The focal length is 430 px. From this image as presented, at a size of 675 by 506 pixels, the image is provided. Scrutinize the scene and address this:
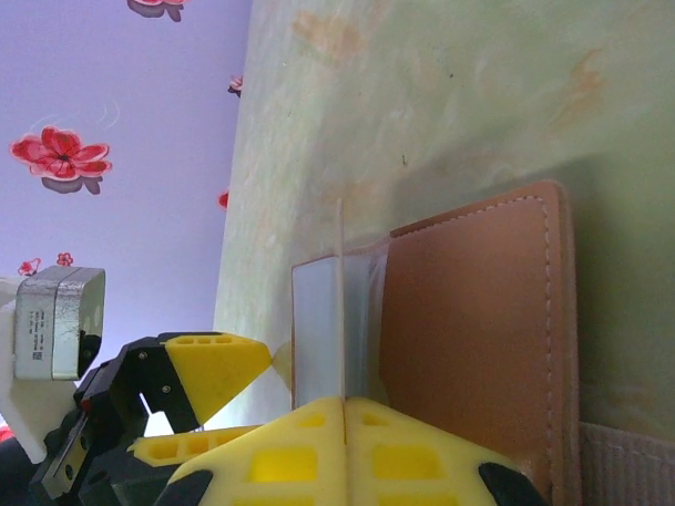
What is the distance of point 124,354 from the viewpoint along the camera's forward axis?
0.812 ft

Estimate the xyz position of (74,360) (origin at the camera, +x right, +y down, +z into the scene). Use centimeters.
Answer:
(-10.5, 4.3, 17.1)

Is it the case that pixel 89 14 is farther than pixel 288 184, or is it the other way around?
pixel 89 14

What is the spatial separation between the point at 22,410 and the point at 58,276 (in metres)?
0.055

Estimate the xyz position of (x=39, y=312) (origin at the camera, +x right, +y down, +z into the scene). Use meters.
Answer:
(-0.116, 0.023, 0.166)

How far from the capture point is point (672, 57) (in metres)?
0.066

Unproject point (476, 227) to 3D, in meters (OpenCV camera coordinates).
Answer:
(0.031, -0.006, 0.097)

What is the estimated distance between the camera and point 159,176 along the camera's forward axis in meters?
0.632

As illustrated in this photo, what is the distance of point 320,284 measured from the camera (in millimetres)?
177

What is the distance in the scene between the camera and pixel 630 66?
72 mm

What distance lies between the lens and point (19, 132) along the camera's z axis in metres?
0.563

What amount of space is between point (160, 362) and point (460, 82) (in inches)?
8.96

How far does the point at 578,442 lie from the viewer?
7.1 centimetres

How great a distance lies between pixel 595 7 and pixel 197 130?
0.638 meters

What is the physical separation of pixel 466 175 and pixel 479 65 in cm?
2.9

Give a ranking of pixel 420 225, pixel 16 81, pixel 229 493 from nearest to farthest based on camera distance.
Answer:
pixel 229 493
pixel 420 225
pixel 16 81

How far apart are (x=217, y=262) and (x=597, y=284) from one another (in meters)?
0.643

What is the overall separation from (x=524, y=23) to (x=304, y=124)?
0.594 ft

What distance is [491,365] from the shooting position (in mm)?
88

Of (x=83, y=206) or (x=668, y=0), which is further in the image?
(x=83, y=206)

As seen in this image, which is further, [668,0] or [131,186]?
[131,186]

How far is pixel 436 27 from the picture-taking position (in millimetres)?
132

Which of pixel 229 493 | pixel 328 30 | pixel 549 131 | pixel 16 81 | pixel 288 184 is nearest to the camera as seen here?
pixel 229 493
